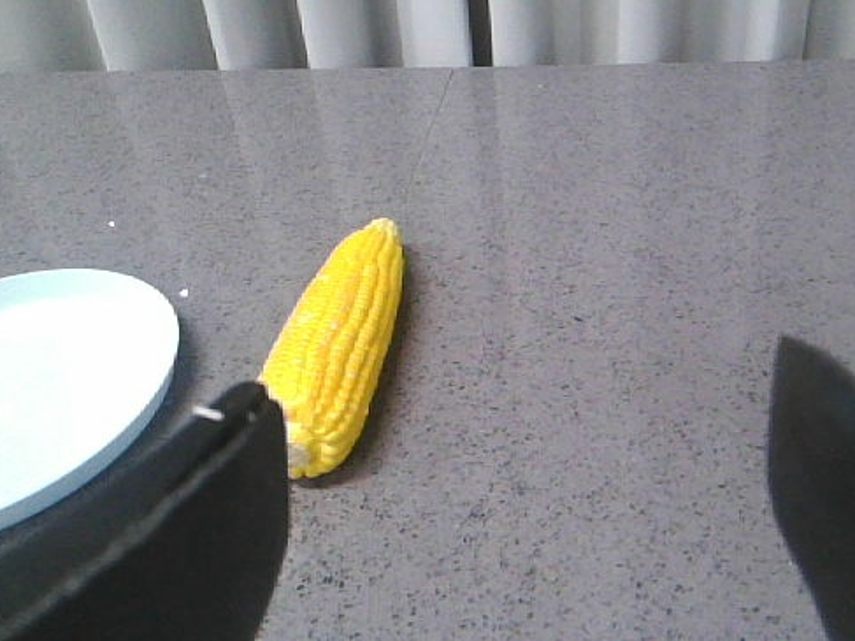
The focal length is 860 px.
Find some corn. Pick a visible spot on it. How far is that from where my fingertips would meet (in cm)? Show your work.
Where the fingertips would meet: at (537, 438), depth: about 11.7 cm
Corn: at (320, 371), depth: about 37.5 cm
Forward = object depth - fingertip depth = 37.5 - 11.7 = 25.8 cm
Right of the fingertips: about -8.8 cm
Down from the fingertips: about 4.2 cm
Straight-line distance = sqrt(forward^2 + right^2 + down^2) = sqrt(25.8^2 + (-8.8)^2 + 4.2^2) = 27.6 cm
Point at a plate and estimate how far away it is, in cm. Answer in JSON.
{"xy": [67, 352], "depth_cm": 46.3}
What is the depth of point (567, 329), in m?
0.459
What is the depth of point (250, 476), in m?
0.101
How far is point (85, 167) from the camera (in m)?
0.653
